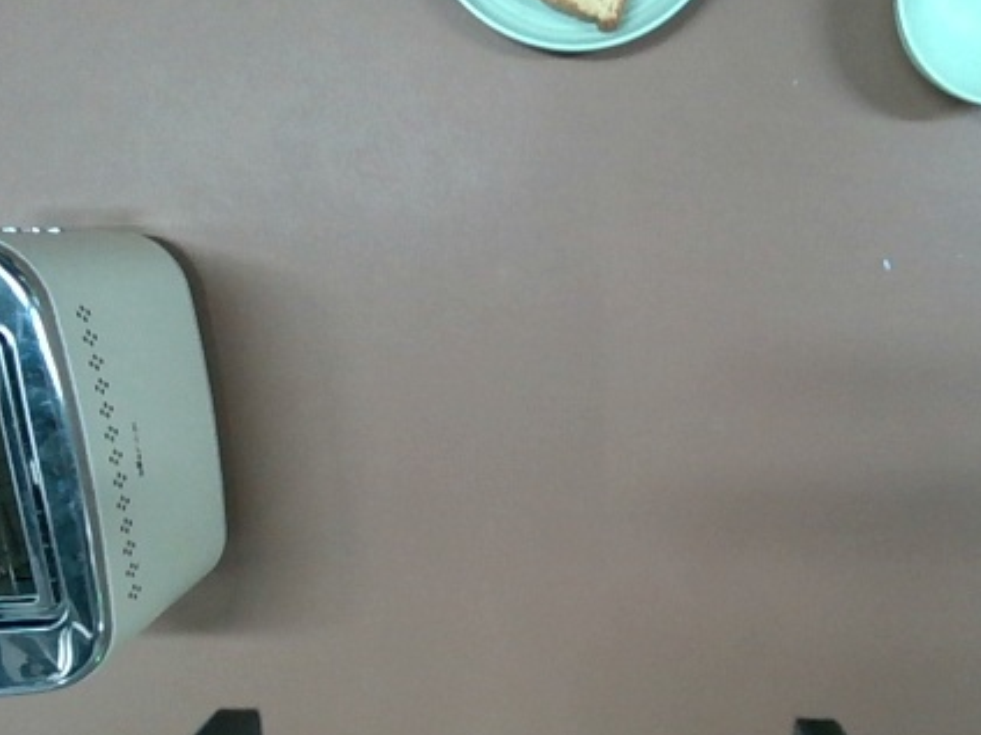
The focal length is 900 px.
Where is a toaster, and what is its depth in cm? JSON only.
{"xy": [38, 358], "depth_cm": 45.1}
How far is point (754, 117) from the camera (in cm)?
58.6
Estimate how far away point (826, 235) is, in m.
0.600
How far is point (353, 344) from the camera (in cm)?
62.3
